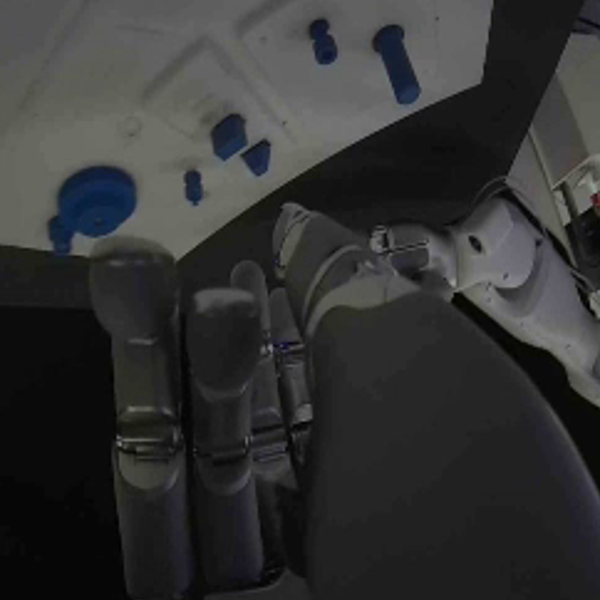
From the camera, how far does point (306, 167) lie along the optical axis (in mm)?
320

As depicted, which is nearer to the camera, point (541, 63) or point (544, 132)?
point (541, 63)

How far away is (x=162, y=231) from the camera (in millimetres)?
322

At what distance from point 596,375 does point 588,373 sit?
1.3 centimetres

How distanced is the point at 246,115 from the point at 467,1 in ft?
0.541

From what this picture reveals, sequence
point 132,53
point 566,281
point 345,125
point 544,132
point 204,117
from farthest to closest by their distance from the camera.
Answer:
1. point 544,132
2. point 566,281
3. point 345,125
4. point 204,117
5. point 132,53

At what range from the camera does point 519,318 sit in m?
0.365

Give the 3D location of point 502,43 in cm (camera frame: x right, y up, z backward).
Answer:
(15.8, 18.3, -22.1)

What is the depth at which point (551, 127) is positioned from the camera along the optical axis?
1204 mm

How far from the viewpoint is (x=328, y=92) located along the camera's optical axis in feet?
0.770

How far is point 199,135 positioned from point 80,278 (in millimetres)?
214

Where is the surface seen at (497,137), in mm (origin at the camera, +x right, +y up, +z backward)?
(248, 181, -373)

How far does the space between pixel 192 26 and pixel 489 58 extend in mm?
239

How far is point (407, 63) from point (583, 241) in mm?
1800

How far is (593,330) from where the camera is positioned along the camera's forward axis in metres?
0.382

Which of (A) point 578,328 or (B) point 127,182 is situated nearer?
(B) point 127,182

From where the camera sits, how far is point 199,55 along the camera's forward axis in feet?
0.573

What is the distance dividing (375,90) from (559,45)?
0.191 meters

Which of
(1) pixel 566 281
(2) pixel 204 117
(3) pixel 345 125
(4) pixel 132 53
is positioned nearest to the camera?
(4) pixel 132 53

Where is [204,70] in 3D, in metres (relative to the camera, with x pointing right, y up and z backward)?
(-0.060, 0.109, -0.185)

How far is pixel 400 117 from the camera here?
0.290 meters

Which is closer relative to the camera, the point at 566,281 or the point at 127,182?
the point at 127,182

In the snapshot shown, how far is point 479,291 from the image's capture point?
373 mm
